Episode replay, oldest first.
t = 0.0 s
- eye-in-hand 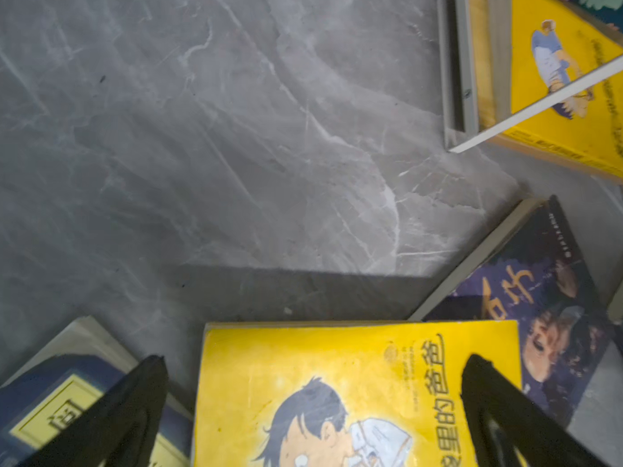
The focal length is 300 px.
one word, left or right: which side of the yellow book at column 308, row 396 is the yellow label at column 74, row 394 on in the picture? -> left
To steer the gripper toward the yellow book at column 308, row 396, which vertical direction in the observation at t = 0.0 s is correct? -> down
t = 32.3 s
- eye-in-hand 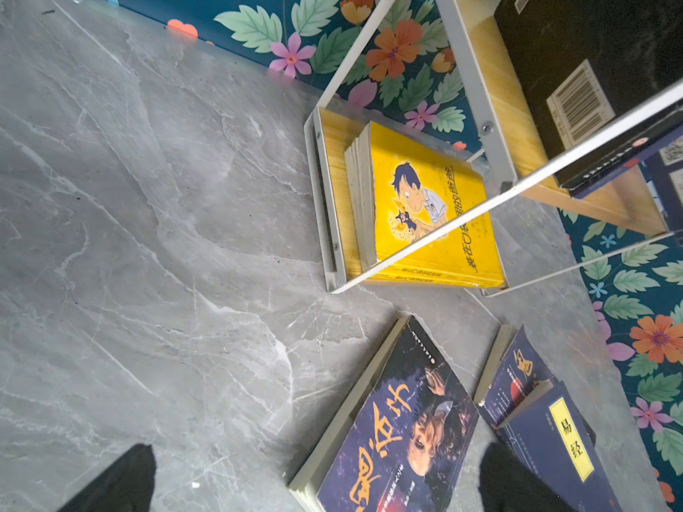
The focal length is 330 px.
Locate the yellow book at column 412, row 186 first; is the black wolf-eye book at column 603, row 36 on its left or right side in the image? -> right
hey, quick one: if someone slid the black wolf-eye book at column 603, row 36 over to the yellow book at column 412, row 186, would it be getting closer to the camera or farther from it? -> farther
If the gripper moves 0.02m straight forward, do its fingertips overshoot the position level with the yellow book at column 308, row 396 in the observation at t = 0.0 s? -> no
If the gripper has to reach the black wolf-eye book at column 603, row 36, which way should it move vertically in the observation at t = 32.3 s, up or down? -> up
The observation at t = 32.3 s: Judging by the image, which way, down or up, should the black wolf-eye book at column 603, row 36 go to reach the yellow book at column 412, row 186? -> down
